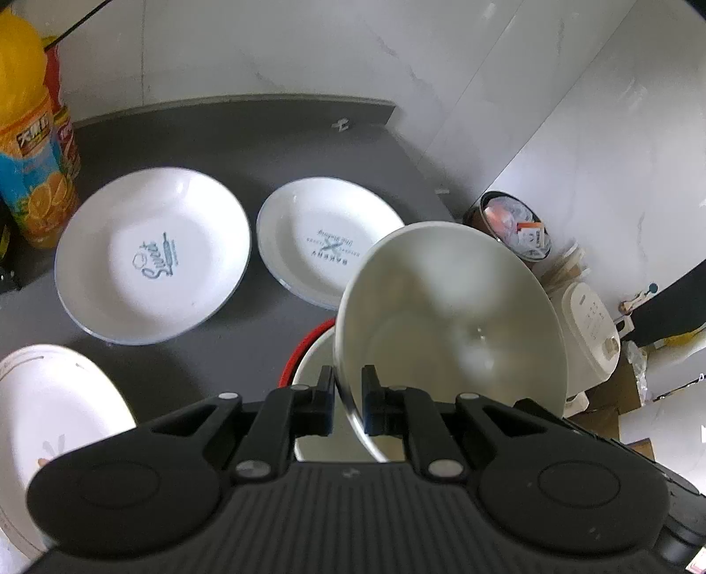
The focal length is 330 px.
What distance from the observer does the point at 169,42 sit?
0.267 metres

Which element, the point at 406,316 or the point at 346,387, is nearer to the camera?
the point at 346,387

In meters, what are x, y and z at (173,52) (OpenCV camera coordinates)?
(-0.227, -0.308, 0.283)

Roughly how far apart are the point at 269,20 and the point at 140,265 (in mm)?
346

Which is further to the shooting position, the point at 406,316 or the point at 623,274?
the point at 623,274

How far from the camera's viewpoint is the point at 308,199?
380mm

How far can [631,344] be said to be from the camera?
1.056m

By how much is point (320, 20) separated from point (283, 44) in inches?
2.47

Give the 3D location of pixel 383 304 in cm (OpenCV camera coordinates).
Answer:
(2.0, 0.6, 20.3)

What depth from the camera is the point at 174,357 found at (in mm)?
263

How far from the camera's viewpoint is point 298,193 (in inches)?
14.49

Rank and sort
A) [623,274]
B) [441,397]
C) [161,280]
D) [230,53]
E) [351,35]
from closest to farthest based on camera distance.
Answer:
[441,397], [161,280], [230,53], [351,35], [623,274]

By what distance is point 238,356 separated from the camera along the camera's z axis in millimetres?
285

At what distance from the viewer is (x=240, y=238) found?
0.309 meters

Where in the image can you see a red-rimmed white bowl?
(311,367)

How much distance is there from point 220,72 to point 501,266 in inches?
16.82

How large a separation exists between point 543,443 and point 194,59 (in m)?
0.492

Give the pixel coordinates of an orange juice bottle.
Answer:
[27,145]

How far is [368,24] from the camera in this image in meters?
0.363
